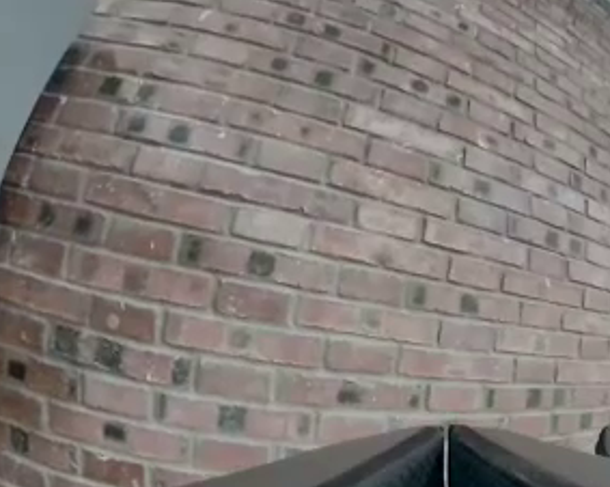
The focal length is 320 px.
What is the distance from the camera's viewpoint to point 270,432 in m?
0.49

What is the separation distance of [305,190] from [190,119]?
0.24 m

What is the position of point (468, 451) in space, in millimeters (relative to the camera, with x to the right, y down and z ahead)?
(45, 65, 79)

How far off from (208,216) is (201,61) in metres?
0.30

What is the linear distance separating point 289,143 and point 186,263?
0.854ft

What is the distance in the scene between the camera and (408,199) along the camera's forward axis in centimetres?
58.1

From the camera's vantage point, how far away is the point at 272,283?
1.777ft

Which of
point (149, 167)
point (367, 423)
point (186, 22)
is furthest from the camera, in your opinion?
point (186, 22)

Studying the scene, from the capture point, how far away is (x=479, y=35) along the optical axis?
2.257 ft

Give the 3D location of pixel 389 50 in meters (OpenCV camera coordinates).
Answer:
(0.151, -0.422, 0.649)

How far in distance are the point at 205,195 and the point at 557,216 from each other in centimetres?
73.1

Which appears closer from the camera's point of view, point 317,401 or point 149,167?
point 317,401

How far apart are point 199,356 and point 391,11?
0.80 meters

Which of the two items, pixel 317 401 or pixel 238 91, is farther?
pixel 238 91

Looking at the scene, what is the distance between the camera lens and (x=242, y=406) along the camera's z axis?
502 mm

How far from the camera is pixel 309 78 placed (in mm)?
619

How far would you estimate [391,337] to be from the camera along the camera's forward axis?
529 mm

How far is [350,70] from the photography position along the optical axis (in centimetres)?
62.9

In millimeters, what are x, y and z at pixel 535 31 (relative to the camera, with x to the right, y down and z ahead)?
(620, -677, 722)

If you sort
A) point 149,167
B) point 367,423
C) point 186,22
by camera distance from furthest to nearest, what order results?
point 186,22 → point 149,167 → point 367,423

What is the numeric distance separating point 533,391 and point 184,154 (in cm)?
80.2

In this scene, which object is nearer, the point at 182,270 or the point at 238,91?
the point at 182,270

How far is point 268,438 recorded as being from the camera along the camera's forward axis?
492 millimetres
